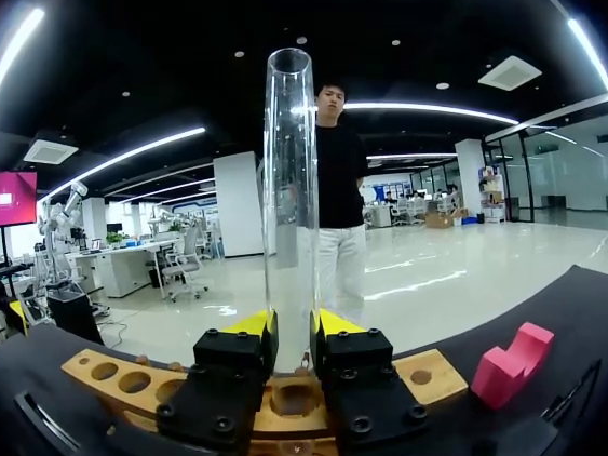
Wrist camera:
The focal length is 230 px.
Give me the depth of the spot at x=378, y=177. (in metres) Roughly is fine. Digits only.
5.6
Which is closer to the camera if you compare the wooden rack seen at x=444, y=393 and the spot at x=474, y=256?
wooden rack seen at x=444, y=393
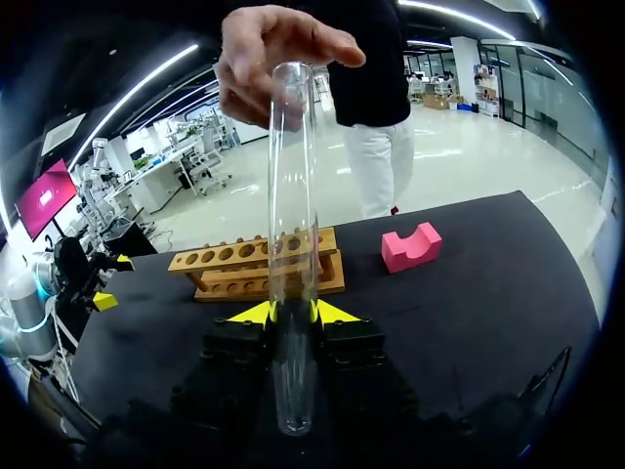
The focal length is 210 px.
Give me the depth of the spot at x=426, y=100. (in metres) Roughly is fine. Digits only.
4.0
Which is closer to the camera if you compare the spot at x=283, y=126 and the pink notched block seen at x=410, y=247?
spot at x=283, y=126
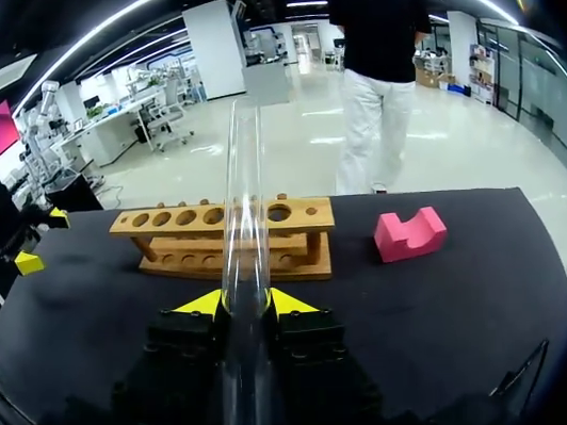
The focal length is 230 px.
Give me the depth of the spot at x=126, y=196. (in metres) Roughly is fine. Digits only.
1.9
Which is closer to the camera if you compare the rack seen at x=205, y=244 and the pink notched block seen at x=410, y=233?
pink notched block
